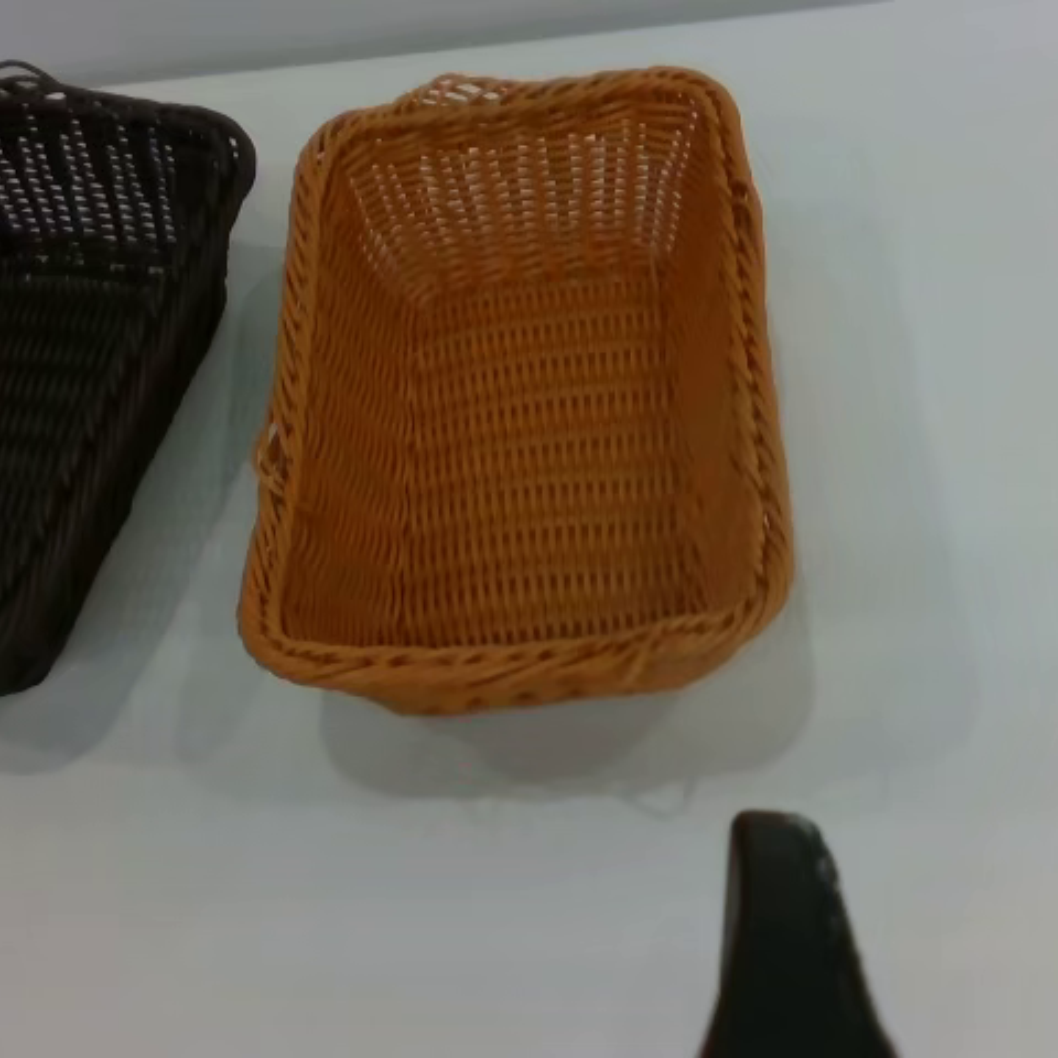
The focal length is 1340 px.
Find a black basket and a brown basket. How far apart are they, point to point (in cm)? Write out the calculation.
Black basket: pixel (36, 225), depth ≈ 69.0 cm
Brown basket: pixel (525, 474), depth ≈ 57.2 cm
Difference in the image plane ≈ 28.3 cm
Depth difference = 69.0 − 57.2 = 11.8 cm
Distance = √(difference in the image plane² + depth difference²) = √(28.3² + 11.8²) = 30.7 cm
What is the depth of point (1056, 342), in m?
0.572
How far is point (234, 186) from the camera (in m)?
0.595
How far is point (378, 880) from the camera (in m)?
0.497
